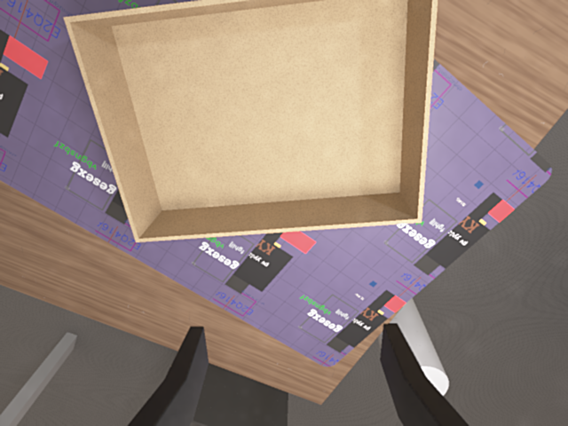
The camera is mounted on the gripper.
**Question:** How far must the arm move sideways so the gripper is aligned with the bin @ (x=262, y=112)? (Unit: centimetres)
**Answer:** 3.2 cm left.

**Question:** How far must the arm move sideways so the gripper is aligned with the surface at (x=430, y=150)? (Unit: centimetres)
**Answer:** 16.8 cm right.

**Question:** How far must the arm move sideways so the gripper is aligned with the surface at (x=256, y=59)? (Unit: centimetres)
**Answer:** 3.6 cm left.

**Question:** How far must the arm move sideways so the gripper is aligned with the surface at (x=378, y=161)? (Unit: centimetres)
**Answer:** 10.7 cm right.

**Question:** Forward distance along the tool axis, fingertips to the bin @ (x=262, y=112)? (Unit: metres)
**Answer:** About 0.309 m.

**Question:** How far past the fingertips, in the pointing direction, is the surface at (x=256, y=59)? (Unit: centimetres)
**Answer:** About 30.6 cm.

